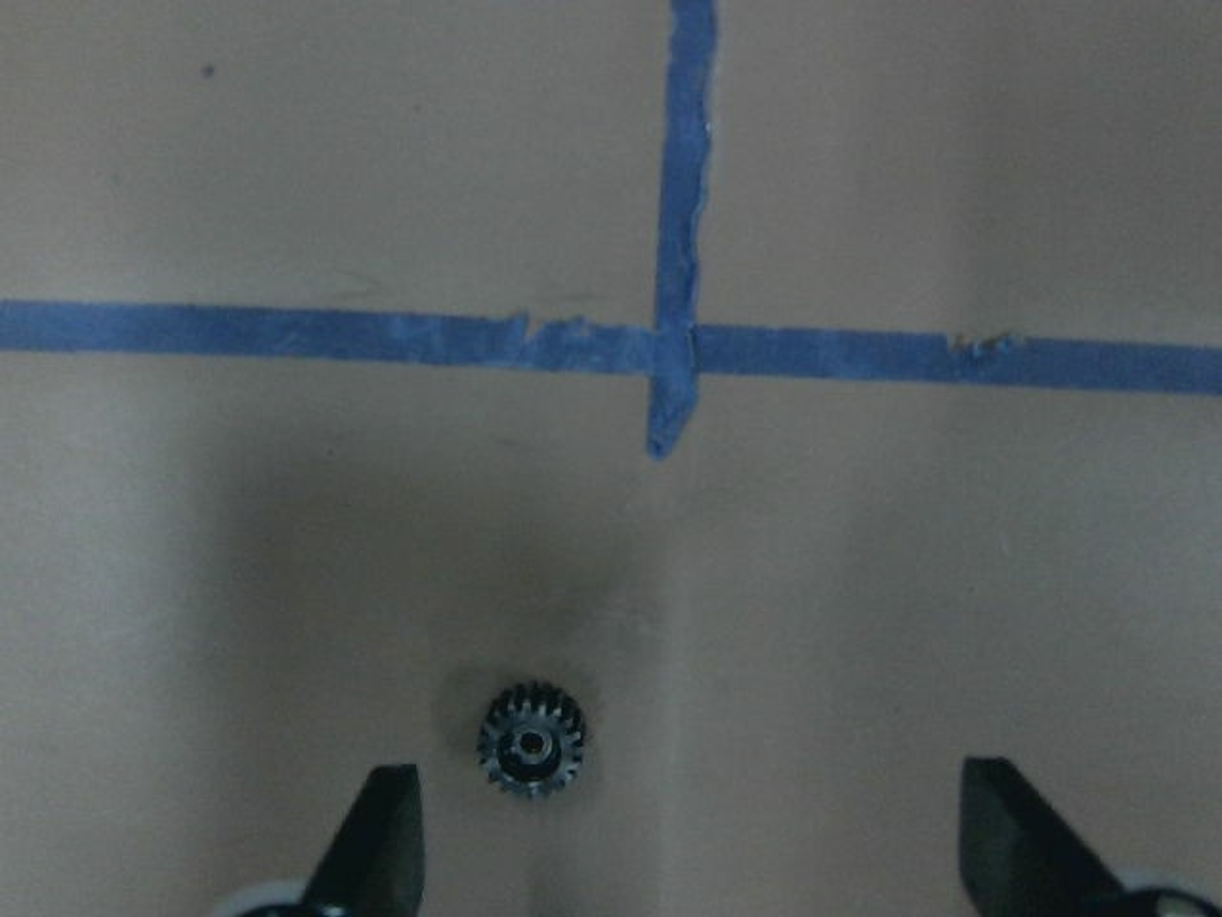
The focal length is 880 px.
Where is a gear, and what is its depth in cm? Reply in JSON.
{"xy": [531, 734], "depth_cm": 18.2}
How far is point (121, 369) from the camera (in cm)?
17.6
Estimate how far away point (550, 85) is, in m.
0.168
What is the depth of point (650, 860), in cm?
19.3
